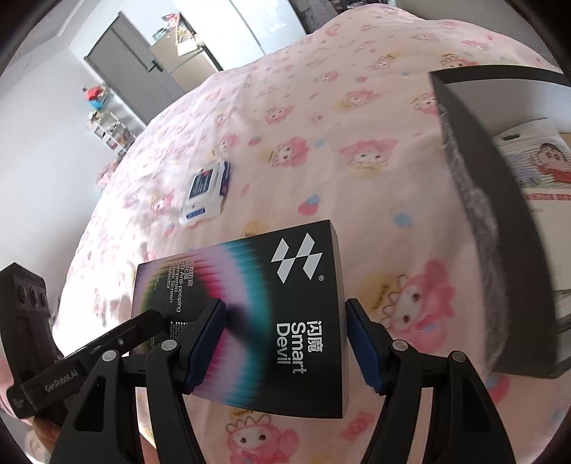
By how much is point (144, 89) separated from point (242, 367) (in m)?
3.17

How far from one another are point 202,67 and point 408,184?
2.14 m

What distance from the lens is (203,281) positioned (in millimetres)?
135

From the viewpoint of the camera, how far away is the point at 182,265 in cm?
15.0

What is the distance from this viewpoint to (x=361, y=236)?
0.715ft

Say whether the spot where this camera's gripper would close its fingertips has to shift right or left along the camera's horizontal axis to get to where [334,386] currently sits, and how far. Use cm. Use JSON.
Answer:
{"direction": "right", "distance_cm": 2.2}

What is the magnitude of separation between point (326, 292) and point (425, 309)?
0.13m

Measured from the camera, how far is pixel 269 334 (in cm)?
10.3

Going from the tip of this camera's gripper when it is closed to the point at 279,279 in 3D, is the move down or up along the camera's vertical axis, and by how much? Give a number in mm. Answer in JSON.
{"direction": "up", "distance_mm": 18}

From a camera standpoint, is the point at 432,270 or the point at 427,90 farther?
the point at 427,90

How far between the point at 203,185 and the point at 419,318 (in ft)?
1.30

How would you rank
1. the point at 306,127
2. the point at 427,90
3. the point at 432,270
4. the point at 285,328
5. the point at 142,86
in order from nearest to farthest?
the point at 285,328 → the point at 432,270 → the point at 427,90 → the point at 306,127 → the point at 142,86

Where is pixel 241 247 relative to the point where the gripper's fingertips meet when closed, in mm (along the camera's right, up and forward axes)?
(-25, 34, 2)

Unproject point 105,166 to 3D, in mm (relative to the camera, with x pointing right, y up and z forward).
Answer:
(-2077, 911, 1840)

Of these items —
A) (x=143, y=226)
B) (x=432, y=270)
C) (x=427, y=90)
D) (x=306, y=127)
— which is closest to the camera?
(x=432, y=270)

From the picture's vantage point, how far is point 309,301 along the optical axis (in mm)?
102

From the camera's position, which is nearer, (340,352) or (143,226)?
(340,352)

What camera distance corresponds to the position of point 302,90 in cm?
47.2

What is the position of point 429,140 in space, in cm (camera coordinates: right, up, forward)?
(19.1, 13.5, 21.7)

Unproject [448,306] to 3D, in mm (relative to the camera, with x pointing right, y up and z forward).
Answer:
(147, -55, 148)

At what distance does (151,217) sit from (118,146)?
7.925 feet

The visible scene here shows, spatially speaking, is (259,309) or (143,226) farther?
(143,226)

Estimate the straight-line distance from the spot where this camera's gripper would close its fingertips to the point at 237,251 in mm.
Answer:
43

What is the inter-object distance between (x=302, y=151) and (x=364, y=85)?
237 millimetres

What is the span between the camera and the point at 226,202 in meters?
0.36

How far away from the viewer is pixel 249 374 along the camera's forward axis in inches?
3.91

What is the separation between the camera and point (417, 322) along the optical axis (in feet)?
0.52
